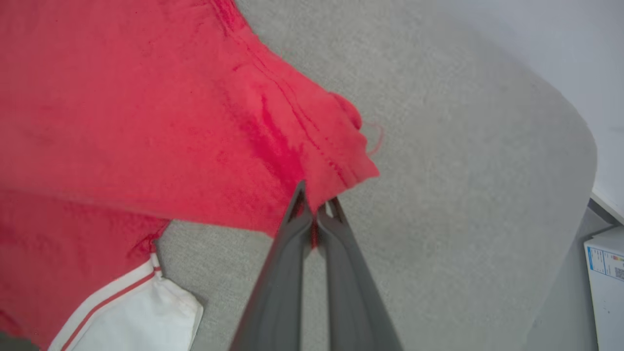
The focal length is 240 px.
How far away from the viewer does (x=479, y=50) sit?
0.821ft

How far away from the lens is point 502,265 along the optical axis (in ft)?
0.778

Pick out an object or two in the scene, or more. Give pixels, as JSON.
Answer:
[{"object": "white box", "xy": [604, 272]}, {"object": "loose thread", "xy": [378, 146]}]

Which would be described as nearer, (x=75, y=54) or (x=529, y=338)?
(x=75, y=54)

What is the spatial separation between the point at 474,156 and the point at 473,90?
68mm

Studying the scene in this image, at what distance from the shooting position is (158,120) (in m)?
0.198

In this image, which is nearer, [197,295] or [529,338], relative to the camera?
[197,295]

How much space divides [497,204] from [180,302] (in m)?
0.313

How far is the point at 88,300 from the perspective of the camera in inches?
7.69

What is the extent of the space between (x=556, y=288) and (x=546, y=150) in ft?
0.510

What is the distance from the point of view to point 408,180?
0.733ft

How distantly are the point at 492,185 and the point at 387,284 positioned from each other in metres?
0.147

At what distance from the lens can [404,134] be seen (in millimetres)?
225

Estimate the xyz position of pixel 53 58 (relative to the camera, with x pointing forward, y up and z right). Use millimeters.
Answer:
(192, 98, -219)

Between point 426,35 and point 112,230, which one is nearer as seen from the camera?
point 112,230

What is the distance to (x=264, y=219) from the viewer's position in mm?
197

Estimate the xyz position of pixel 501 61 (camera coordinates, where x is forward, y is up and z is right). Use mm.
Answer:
(255, 123, 212)

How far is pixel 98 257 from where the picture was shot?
0.196 metres
